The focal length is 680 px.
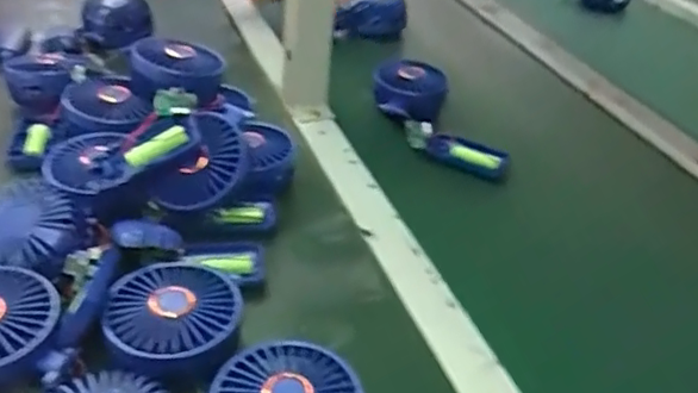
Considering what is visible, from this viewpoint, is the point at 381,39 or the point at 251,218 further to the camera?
the point at 381,39

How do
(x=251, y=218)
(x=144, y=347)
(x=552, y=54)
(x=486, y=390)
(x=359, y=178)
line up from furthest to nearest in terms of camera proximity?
(x=552, y=54) > (x=359, y=178) > (x=251, y=218) > (x=486, y=390) > (x=144, y=347)

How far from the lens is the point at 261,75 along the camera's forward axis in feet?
2.67

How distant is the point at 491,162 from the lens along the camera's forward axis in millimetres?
708

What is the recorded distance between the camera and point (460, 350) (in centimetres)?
48.4

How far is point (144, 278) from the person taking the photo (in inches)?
18.54

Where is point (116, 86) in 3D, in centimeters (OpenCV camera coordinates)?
(-21.9, -10.4, 64.0)

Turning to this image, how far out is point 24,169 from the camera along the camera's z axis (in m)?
0.60

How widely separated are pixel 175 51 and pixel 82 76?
95mm

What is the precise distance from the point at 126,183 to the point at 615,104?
1.922 ft

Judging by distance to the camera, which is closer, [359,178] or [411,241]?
[411,241]

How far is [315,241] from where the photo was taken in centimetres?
58.8

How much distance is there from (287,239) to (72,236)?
177mm

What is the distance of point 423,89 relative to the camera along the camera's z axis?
0.76 m

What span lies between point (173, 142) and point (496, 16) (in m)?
0.68

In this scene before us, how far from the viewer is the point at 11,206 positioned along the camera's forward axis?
0.50 meters

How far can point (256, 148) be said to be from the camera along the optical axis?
61.3 cm

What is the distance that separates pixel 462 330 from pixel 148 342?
0.22m

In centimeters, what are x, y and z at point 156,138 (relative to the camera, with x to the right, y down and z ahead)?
(-15.3, -4.6, 54.2)

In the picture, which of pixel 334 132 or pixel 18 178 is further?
pixel 334 132

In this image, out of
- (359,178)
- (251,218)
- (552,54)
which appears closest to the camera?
(251,218)

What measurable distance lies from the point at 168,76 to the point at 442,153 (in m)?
0.28

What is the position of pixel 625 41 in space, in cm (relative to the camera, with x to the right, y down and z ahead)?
(46.5, -26.1, 114.1)
